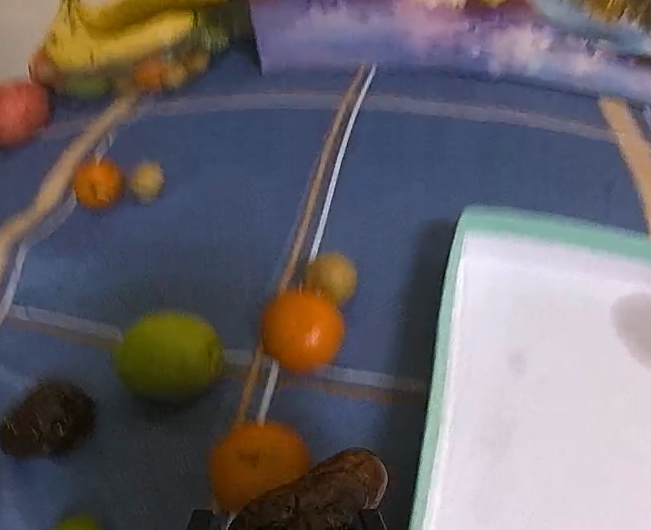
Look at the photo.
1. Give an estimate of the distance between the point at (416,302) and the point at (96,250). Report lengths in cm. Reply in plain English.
From the point at (416,302) to the point at (96,250) it is 20.1 centimetres.
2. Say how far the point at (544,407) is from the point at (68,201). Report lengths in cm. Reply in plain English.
The point at (544,407) and the point at (68,201) sit about 34.4 centimetres from each other.
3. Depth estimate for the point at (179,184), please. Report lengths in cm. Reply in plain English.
In camera coordinates, the point at (179,184) has a depth of 32.7 centimetres.
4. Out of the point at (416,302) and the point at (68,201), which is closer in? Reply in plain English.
Comparing the point at (416,302) and the point at (68,201), the smaller distance from the camera belongs to the point at (416,302).
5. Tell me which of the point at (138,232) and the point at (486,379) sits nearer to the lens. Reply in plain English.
Between the point at (486,379) and the point at (138,232), the nearer to the camera turns out to be the point at (486,379).
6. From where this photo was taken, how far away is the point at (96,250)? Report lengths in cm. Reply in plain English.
From the viewpoint of this photo, the point at (96,250) is 29.7 centimetres away.
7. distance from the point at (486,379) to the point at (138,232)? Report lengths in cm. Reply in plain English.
The distance of the point at (486,379) from the point at (138,232) is about 22.4 centimetres.
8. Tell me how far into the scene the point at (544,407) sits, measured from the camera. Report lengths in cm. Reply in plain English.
The photo places the point at (544,407) at a depth of 19.1 centimetres.
